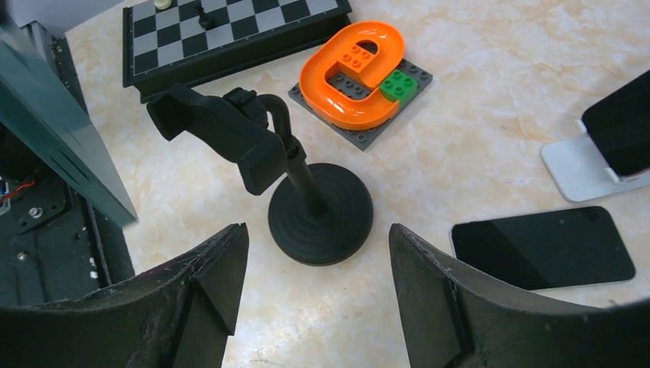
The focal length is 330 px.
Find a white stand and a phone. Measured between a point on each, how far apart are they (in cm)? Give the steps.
White stand: at (588, 180), depth ≈ 32.3 cm
Phone: at (558, 248), depth ≈ 30.4 cm
Offset in the image plane ≈ 7.7 cm
Depth offset = 32.3 − 30.4 = 1.9 cm
Total distance = √(offset in the image plane² + depth offset²) = √(7.7² + 1.9²) = 7.9 cm
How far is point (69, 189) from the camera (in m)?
0.429
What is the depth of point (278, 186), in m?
0.375
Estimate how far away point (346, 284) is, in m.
0.330
